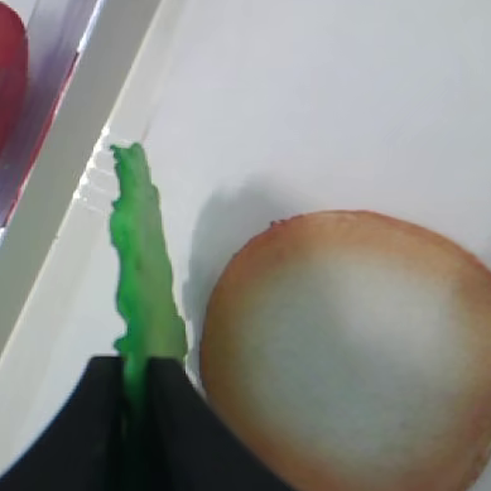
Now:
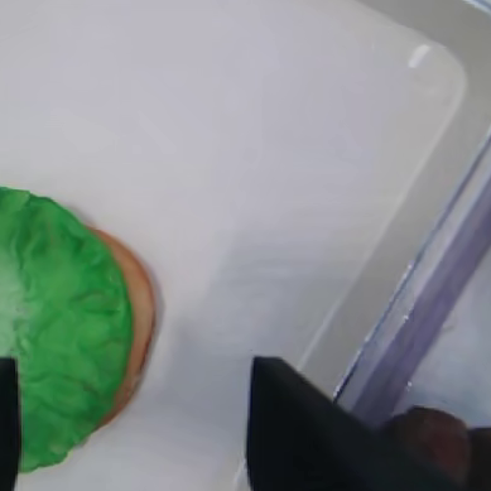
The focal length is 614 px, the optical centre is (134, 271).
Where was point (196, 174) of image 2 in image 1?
out of view
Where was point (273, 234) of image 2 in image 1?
out of view
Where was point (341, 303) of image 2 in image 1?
out of view
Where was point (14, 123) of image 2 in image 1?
[291, 96]
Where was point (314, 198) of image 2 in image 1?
out of view
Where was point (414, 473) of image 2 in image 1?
on the gripper
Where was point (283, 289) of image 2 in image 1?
out of view
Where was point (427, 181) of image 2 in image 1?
out of view
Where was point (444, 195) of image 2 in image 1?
out of view
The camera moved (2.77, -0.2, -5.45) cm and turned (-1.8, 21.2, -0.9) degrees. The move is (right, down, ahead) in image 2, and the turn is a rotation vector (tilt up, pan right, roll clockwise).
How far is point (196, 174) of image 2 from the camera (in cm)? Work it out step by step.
In image 1: out of view, so can't triangulate
Estimated depth ~ 27.1 cm
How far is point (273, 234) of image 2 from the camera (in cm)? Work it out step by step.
In image 1: out of view, so can't triangulate
Estimated depth ~ 27.1 cm
